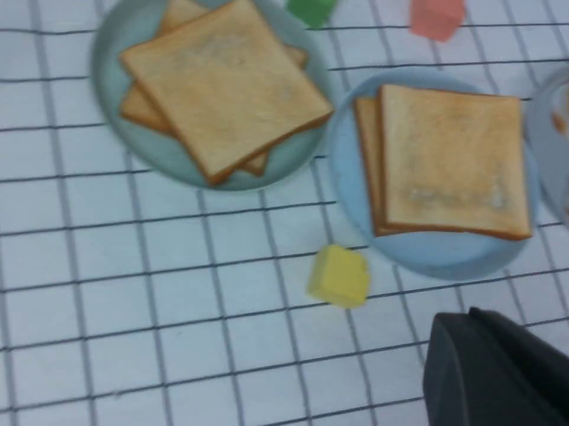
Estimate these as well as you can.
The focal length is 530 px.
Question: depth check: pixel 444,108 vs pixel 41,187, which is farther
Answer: pixel 444,108

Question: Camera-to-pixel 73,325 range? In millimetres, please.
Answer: approx. 354 millimetres

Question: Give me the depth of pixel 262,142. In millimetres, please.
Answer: approx. 387 millimetres

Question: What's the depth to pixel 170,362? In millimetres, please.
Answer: approx. 365 millimetres

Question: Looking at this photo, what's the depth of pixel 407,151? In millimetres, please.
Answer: approx. 416 millimetres

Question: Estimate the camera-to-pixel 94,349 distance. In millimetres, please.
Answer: approx. 354 millimetres

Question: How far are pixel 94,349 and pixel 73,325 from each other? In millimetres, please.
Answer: approx. 22 millimetres

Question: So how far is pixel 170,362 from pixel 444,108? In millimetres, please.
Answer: approx. 284 millimetres

